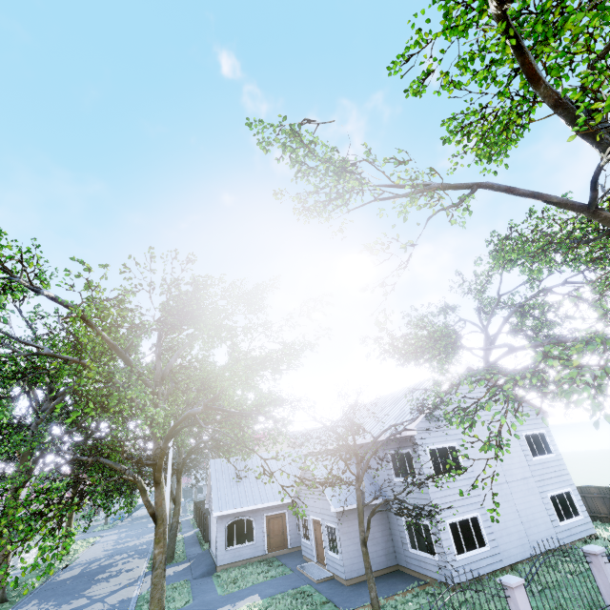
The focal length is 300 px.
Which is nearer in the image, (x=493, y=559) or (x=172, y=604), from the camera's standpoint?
(x=493, y=559)

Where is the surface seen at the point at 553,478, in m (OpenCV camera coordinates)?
(13.61, 9.53, 16.72)

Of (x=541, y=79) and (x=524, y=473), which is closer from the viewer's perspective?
(x=541, y=79)

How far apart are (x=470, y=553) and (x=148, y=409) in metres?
14.7

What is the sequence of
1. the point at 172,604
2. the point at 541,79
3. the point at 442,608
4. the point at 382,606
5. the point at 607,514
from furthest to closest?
the point at 607,514 → the point at 172,604 → the point at 382,606 → the point at 442,608 → the point at 541,79

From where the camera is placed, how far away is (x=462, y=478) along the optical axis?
14.8 meters

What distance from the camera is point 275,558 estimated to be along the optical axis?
66.4 feet

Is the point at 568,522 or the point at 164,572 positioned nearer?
the point at 164,572

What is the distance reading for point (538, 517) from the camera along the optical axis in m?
15.3

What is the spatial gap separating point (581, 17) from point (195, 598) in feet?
79.7

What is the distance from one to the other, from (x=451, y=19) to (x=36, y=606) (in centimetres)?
3329

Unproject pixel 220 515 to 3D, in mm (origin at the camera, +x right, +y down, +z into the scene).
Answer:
(-5583, 13910, 20188)

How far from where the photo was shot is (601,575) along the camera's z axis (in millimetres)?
8344

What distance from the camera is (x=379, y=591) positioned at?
13391mm

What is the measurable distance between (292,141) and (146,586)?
26271 millimetres

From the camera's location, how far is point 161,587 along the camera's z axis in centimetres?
1087

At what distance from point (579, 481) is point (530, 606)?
125ft

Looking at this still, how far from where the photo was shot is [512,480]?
15.7m

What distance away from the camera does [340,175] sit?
33.0 feet

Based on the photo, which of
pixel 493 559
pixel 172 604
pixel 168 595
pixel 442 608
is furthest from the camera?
pixel 168 595

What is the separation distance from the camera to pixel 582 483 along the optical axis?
32.2 meters

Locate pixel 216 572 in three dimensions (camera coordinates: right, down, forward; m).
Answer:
(-5.57, 16.90, 19.28)

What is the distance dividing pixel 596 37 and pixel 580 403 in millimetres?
8396
